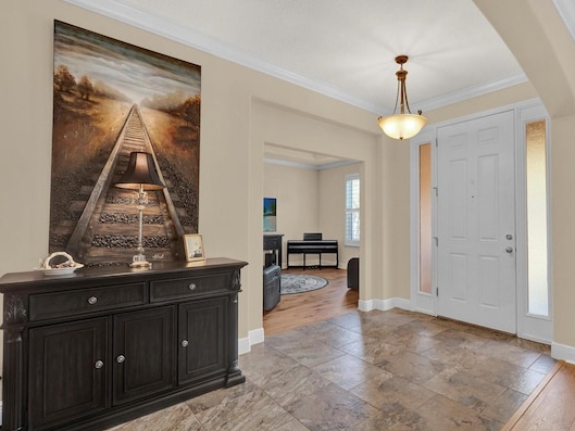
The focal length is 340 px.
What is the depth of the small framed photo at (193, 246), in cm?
285.4
